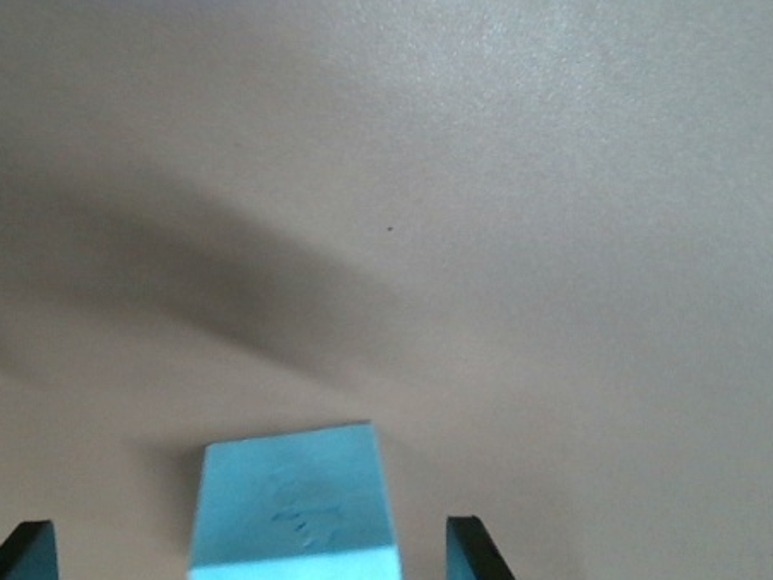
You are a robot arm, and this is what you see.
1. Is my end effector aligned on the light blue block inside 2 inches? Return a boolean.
true
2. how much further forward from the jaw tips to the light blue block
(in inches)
1
